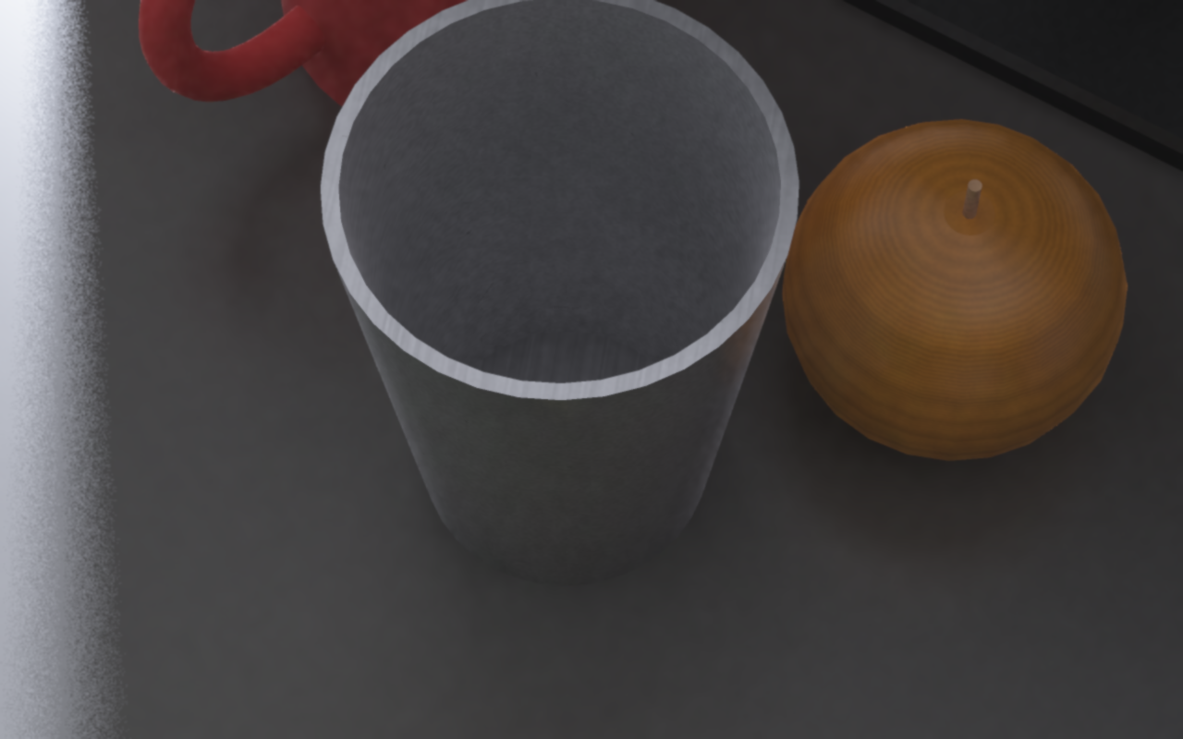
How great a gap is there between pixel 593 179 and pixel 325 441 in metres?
0.081

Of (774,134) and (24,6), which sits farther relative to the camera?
(24,6)

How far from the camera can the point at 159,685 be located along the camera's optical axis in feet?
2.032

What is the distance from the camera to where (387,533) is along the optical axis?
63.3 cm

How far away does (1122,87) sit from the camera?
0.666 m

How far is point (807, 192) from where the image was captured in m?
0.667

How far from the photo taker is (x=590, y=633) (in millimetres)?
624

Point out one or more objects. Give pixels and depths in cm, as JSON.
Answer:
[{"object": "cup", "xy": [561, 266], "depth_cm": 62.9}]

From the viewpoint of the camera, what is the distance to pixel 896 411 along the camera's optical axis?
604 millimetres

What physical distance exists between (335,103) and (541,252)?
0.075 m

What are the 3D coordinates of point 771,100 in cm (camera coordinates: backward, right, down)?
(-55.3, 3.0, -4.6)

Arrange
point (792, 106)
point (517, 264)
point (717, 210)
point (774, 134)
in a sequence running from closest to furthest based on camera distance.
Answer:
point (774, 134) → point (717, 210) → point (517, 264) → point (792, 106)

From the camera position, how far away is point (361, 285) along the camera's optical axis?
537mm

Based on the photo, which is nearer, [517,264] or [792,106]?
[517,264]

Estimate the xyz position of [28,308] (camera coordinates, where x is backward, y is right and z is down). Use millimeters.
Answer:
(-655, -113, -12)

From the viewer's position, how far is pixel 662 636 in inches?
24.55

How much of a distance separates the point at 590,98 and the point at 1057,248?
0.296 feet

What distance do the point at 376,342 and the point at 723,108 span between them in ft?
0.242
